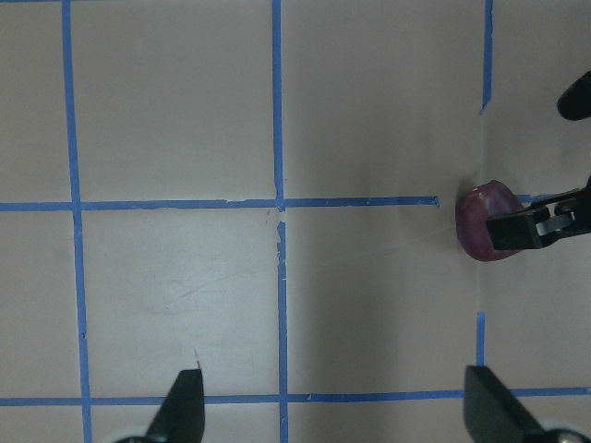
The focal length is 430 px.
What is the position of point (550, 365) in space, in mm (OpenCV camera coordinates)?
(309, 173, 522)

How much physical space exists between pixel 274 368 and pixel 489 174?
1.129 feet

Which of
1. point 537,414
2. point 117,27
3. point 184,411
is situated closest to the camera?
point 184,411

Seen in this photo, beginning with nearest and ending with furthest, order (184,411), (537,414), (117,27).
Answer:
(184,411)
(117,27)
(537,414)

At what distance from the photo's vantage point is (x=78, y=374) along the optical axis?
51.6 centimetres

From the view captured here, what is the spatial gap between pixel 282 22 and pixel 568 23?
328 millimetres

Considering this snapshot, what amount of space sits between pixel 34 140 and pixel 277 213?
292mm

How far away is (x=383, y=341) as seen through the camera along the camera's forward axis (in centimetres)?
51.7

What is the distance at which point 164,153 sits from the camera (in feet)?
1.624

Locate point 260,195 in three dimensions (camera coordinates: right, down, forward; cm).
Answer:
(-4.3, -3.3, 50.0)

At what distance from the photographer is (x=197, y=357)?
1.692 feet

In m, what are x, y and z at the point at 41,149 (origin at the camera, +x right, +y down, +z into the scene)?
(-0.296, -0.085, 0.493)

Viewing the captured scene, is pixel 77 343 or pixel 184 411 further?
pixel 77 343

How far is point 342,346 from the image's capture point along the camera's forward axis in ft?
1.694

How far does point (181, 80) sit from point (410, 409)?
476 millimetres

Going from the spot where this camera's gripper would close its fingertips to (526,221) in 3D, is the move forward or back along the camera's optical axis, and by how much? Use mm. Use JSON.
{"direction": "forward", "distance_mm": 188}

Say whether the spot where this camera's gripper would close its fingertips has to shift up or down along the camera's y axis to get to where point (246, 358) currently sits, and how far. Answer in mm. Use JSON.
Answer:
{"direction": "down", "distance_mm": 106}

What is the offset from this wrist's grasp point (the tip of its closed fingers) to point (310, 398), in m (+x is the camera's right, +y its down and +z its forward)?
(0.003, 0.155, 0.361)

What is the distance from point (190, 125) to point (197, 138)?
16 mm

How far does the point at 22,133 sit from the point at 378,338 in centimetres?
48.0

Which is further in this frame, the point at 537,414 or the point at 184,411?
the point at 537,414

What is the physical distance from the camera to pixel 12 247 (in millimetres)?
502

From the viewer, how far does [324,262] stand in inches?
20.00

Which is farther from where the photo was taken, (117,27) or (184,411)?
(117,27)

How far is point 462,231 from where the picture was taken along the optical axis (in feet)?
1.525

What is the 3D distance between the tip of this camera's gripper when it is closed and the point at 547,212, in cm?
27.6

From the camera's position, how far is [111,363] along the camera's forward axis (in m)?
0.515
